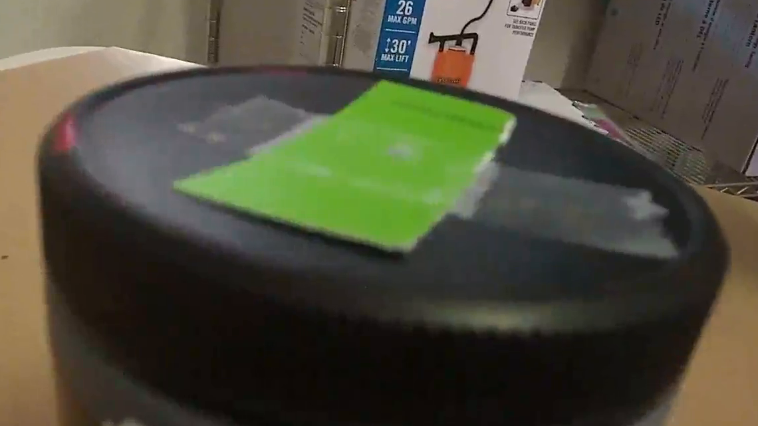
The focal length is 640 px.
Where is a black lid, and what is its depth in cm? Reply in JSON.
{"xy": [489, 338], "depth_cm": 4.7}
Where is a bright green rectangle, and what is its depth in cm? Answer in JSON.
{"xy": [382, 169], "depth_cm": 6.9}
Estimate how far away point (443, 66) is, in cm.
69.1
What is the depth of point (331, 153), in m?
0.072
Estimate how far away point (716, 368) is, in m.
0.188
